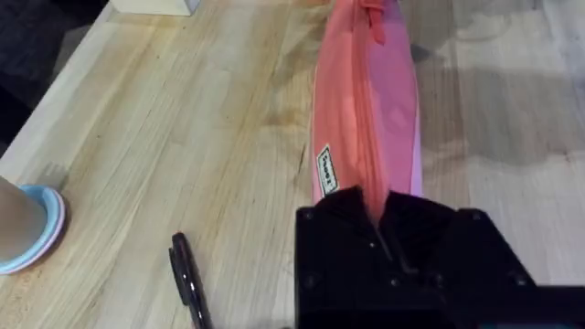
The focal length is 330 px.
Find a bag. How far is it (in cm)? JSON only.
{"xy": [366, 141], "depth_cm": 19.5}
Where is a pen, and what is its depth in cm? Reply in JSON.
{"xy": [186, 270], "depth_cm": 25.2}
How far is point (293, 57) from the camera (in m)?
0.363
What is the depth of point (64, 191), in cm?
31.4
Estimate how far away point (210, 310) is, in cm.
24.2
